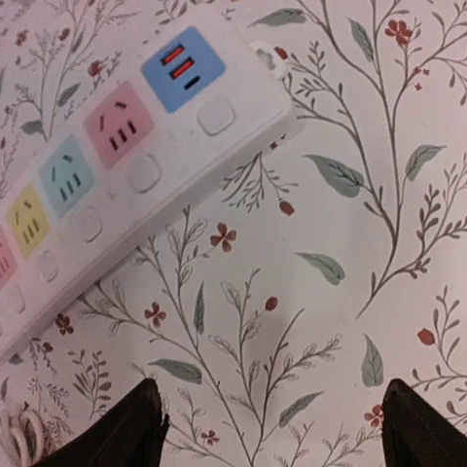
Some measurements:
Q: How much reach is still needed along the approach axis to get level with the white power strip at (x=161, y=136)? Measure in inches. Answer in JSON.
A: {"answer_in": 3}
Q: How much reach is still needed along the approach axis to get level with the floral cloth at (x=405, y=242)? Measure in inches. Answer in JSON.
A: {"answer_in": 3}
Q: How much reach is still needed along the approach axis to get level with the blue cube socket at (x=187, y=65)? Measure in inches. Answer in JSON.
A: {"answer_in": 4}
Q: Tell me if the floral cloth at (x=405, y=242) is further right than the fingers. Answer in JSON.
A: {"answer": true}
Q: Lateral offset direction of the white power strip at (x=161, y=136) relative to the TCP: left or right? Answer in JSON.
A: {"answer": "left"}
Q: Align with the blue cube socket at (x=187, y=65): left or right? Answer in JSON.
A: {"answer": "left"}
